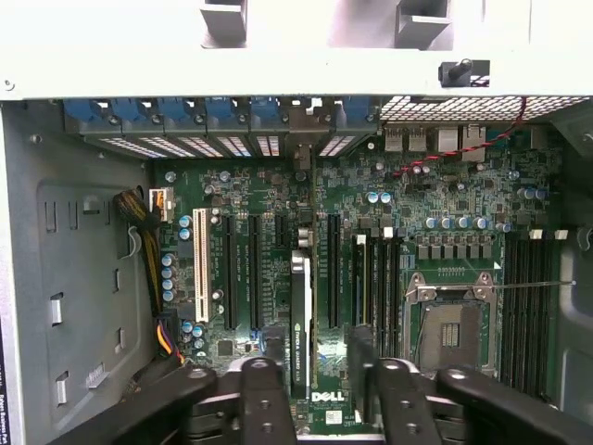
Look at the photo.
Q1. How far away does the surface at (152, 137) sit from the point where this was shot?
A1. It's about 7.4 inches away.

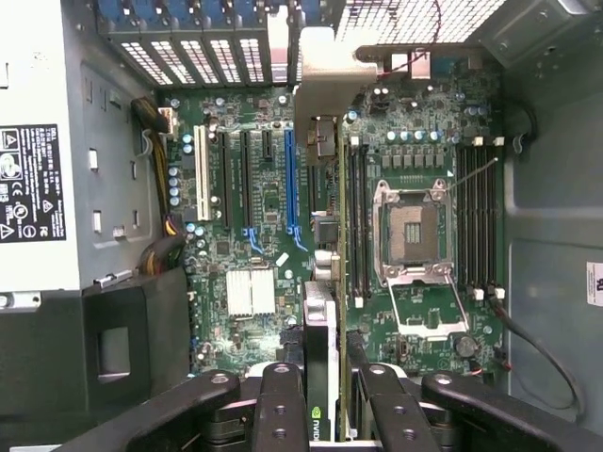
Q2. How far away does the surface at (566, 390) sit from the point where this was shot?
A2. It's about 11.3 inches away.

